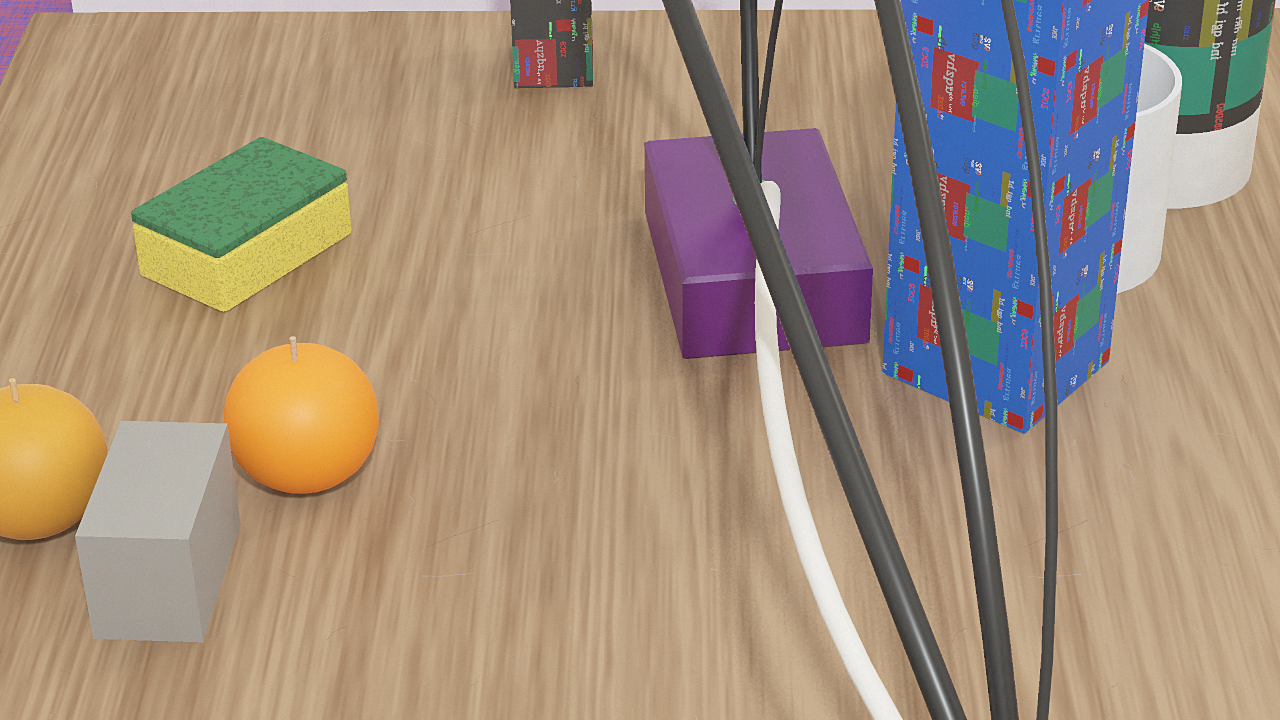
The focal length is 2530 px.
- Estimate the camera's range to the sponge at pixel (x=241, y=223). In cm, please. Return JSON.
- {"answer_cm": 112.2}
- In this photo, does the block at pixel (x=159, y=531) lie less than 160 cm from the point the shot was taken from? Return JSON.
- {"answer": true}
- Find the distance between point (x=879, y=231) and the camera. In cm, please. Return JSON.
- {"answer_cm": 117.6}
